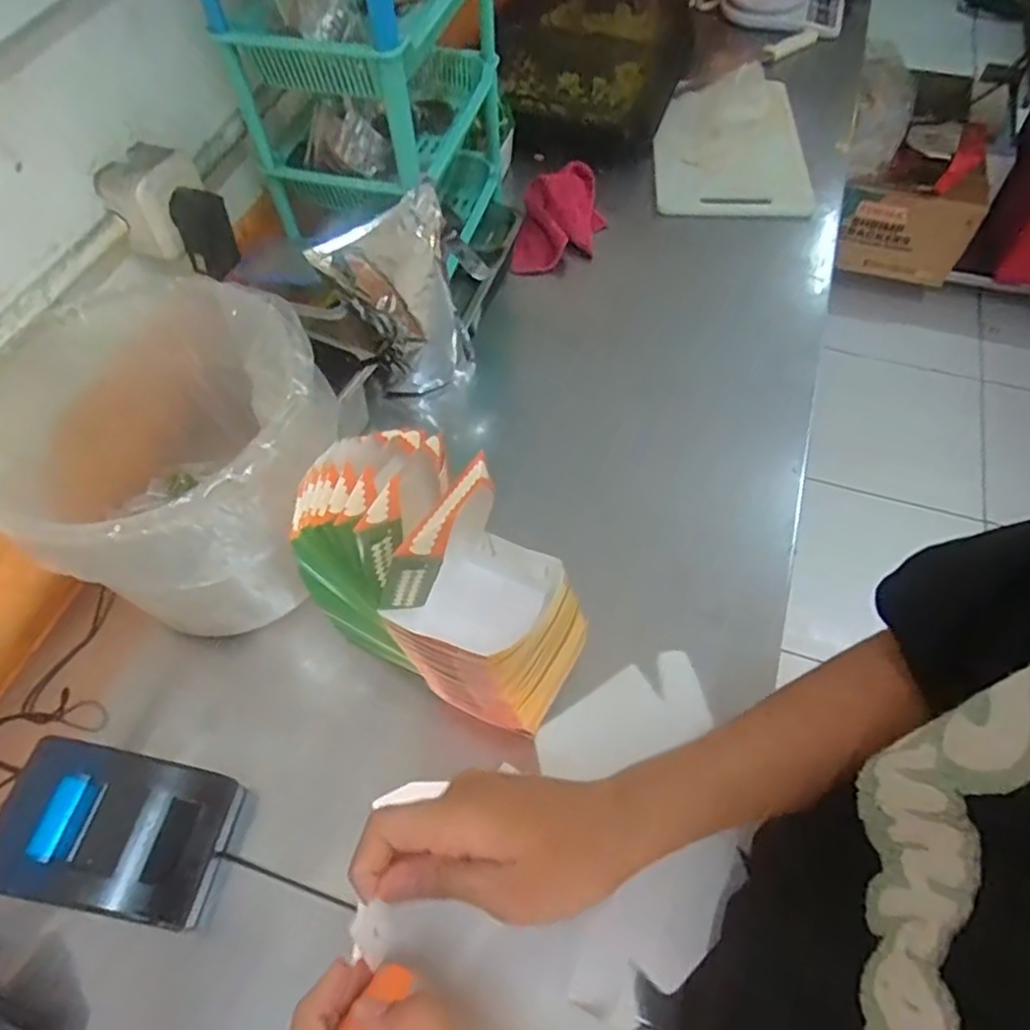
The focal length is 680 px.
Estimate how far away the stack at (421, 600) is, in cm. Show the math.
Edge pixels: (304, 474), (578, 659)
True size ≈ 26.4 cm
Apparent size = sqrt((578 - 304)^2 + (659 - 474)^2) = 331 px
Distance from the camera = focal length * true size / apparent size = 680 * 26.4 / 331 = 54.2 cm
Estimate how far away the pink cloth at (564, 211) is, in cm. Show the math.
Edge pixels: (554, 171), (554, 270)
True size ≈ 14.1 cm
Apparent size = 270 - 171 = 99 px
Distance from the camera = focal length * true size / apparent size = 680 * 14.1 / 99 = 96.8 cm
